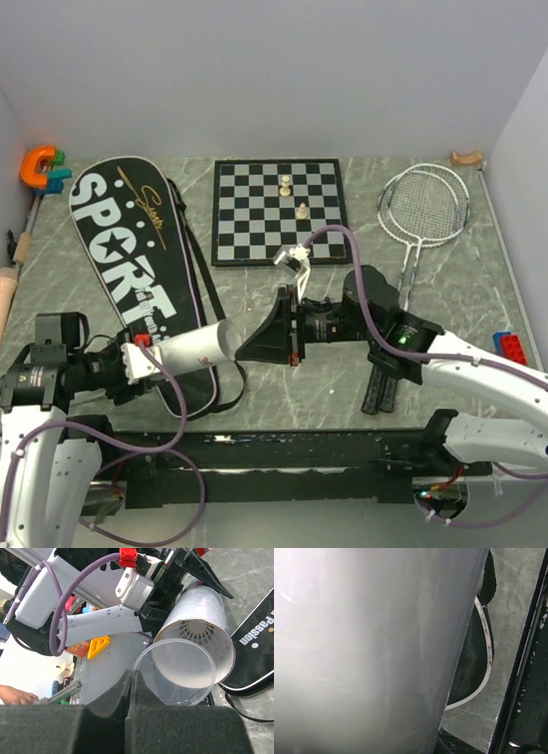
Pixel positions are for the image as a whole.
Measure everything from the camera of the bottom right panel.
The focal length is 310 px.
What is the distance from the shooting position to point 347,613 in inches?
2.18

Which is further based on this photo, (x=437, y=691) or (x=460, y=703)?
(x=460, y=703)

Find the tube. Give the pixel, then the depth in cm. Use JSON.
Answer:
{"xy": [349, 647], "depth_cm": 5.8}

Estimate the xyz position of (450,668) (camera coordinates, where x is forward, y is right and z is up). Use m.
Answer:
(0.075, 0.009, -0.004)

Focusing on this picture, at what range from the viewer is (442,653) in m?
0.069

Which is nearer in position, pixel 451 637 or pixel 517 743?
pixel 451 637

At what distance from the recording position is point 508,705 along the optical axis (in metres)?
0.243

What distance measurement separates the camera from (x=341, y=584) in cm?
5.3

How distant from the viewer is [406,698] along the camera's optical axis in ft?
0.223

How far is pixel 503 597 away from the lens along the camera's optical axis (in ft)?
0.830

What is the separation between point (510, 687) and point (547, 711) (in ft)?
0.100

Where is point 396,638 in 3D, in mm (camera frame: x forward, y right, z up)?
(60, -3, 2)

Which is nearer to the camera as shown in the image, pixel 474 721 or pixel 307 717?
pixel 307 717

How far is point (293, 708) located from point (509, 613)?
0.708 ft

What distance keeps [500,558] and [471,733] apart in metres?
0.136

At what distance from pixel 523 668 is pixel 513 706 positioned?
0.097 ft

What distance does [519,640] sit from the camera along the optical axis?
248mm

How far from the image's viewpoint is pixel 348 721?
0.065 m
